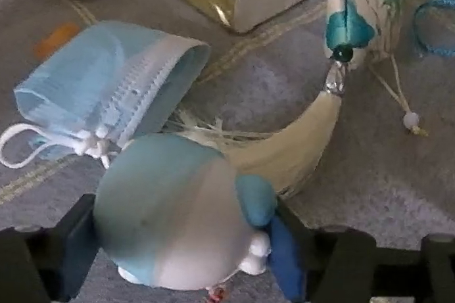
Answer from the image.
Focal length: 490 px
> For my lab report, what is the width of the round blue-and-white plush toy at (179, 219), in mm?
Maybe 48 mm.
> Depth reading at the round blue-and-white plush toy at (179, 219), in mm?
It's roughly 125 mm from the lens.
